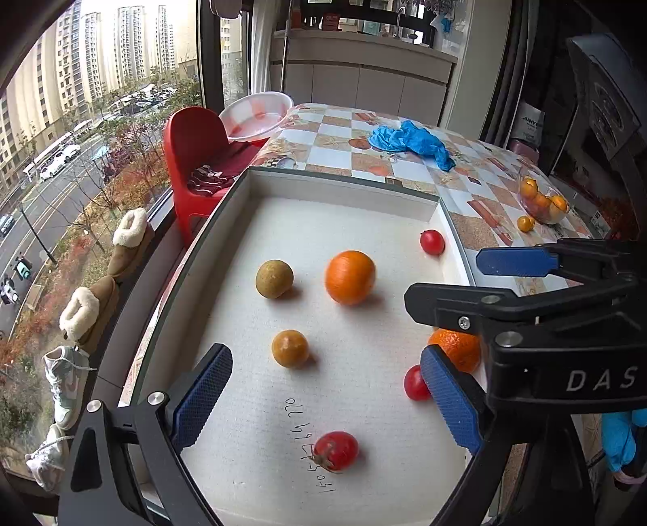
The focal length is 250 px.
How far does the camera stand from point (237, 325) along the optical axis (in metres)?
0.161

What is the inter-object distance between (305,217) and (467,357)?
187mm

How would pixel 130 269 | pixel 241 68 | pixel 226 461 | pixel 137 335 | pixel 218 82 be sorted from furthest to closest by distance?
1. pixel 241 68
2. pixel 218 82
3. pixel 137 335
4. pixel 130 269
5. pixel 226 461

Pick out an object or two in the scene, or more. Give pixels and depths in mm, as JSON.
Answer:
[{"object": "red chair", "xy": [194, 141], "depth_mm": 691}, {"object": "blue cloth", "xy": [412, 139], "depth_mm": 376}, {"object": "small orange fruit", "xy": [290, 348], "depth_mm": 134}, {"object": "white tray", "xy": [339, 187], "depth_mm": 242}, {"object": "red tomato", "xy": [335, 449], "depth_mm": 100}, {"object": "brown fruit", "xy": [274, 278], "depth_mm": 161}]

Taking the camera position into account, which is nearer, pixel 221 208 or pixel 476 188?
pixel 221 208

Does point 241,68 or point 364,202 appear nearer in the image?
point 364,202

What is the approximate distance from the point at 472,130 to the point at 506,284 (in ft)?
5.190

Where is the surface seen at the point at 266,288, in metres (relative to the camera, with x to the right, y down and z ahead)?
(-0.039, 0.008, 0.161)

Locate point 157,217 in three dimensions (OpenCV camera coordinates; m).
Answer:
(-0.647, -0.224, 0.776)

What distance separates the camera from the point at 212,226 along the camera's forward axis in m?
0.179

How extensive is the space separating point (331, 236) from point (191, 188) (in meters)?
0.705

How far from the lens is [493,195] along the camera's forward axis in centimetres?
33.4

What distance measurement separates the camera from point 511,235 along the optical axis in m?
0.268

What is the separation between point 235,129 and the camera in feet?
3.470

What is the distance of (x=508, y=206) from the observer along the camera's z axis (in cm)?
32.2

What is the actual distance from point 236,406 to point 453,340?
5.35 inches

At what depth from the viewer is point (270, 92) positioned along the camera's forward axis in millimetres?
990

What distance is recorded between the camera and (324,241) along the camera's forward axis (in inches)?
8.66
